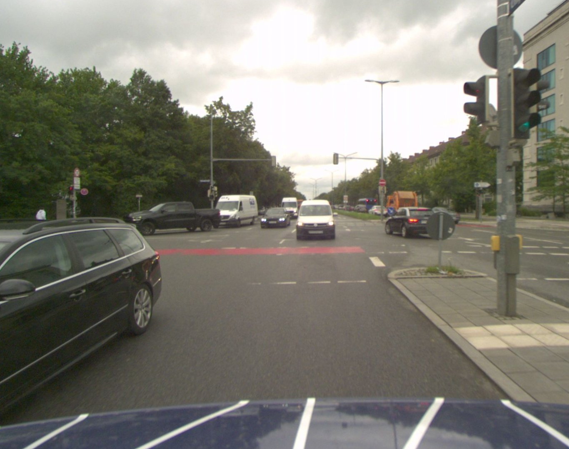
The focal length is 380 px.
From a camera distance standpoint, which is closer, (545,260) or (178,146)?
(545,260)

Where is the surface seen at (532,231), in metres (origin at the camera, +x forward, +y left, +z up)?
(25.09, -17.25, -0.51)

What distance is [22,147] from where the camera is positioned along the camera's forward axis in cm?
3101

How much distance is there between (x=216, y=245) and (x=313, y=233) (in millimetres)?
4183

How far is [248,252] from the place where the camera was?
45.0ft

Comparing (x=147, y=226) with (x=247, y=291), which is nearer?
(x=247, y=291)

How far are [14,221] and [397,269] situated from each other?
108ft

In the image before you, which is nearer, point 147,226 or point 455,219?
point 147,226

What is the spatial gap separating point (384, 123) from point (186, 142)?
28.4 meters

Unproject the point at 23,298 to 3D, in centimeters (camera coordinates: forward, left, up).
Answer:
(361, 231, -65)

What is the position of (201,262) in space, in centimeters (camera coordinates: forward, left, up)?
(1168, 243, -114)

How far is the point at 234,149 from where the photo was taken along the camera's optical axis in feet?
142

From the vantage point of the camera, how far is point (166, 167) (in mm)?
39008

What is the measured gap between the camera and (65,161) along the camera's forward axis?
1271 inches

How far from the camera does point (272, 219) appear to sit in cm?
2643

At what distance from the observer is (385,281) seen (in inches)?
328

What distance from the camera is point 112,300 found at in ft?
13.9

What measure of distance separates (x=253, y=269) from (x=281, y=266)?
0.84 metres

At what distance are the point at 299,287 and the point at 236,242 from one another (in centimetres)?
1002

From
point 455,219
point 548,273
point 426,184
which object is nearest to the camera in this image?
point 548,273

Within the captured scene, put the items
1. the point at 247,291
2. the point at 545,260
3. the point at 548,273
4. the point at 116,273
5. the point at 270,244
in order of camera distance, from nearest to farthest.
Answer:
the point at 116,273, the point at 247,291, the point at 548,273, the point at 545,260, the point at 270,244

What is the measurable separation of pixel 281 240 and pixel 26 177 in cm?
2289

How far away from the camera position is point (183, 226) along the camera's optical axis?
2389 cm
